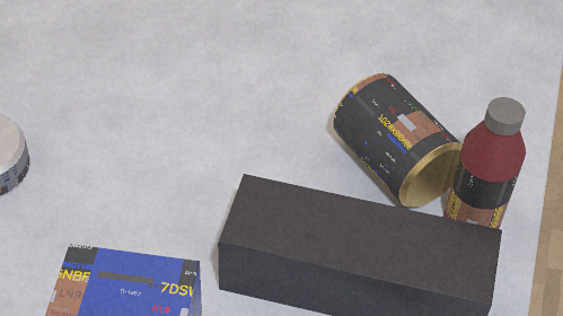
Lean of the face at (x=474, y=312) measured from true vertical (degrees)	0°
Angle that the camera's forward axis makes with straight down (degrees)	42°
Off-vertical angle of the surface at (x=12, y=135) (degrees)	88°
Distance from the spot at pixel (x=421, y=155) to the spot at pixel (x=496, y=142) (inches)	3.0 inches
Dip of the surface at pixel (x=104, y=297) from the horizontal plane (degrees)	0°
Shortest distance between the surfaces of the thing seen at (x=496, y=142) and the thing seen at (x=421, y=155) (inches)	0.3 inches
